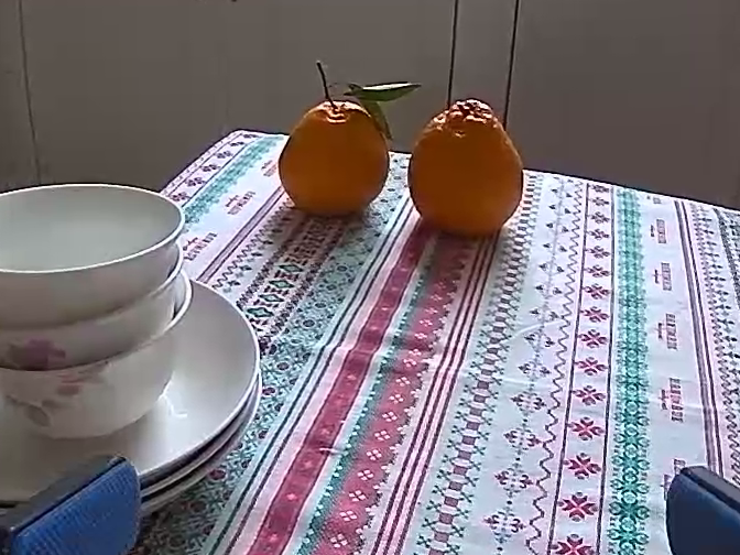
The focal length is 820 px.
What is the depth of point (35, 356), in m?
0.295
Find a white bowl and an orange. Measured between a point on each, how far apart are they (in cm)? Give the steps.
White bowl: at (106, 336), depth: about 30.4 cm
Orange: at (467, 176), depth: about 54.8 cm
Difference across the image: about 18.2 cm
Depth difference = 54.8 - 30.4 = 24.4 cm
Straight-line distance = sqrt(difference across the image^2 + depth difference^2) = sqrt(18.2^2 + 24.4^2) = 30.4 cm
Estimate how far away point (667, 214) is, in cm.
64.3
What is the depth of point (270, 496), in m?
0.356
